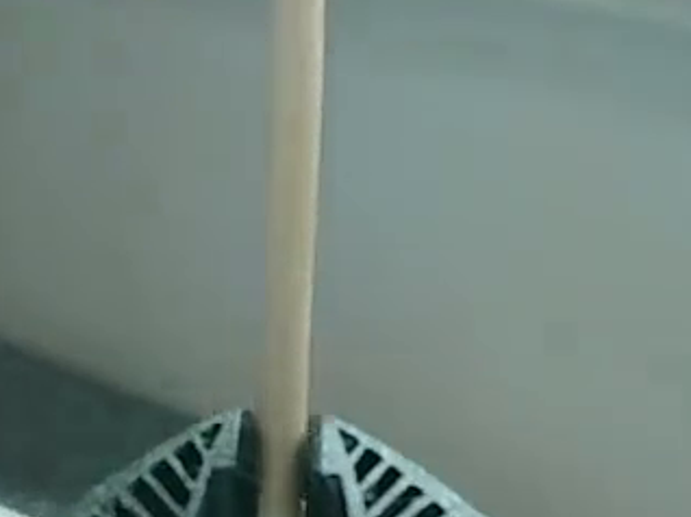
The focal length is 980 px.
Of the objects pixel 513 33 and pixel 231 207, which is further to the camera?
pixel 231 207

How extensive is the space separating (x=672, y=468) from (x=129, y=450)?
0.24m

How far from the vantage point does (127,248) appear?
19.03 inches

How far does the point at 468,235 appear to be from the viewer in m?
0.39

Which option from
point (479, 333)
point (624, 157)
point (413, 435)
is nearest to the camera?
point (624, 157)

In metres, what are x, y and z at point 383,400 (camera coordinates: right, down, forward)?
(0.017, 0.064, 0.440)

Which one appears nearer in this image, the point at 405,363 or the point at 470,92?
the point at 470,92

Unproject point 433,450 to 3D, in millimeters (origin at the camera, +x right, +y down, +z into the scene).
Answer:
(39, 86, 437)

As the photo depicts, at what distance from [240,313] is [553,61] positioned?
19.2 cm

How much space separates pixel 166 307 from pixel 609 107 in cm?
24.0

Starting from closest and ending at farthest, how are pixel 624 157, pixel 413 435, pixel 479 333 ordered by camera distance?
1. pixel 624 157
2. pixel 479 333
3. pixel 413 435

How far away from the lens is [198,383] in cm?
49.1

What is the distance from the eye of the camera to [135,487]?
4.39 inches

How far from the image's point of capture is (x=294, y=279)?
0.399 feet

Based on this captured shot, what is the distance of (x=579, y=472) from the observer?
1.331 feet

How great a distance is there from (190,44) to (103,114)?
65 mm

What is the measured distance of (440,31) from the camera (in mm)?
369

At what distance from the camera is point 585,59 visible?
1.141ft

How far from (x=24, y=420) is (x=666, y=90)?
0.33 metres

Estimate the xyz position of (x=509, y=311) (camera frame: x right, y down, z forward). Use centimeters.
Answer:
(6.6, 2.1, 39.4)

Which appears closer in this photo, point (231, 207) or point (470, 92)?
point (470, 92)

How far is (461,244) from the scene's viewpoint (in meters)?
0.39

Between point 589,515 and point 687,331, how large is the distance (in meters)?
0.10
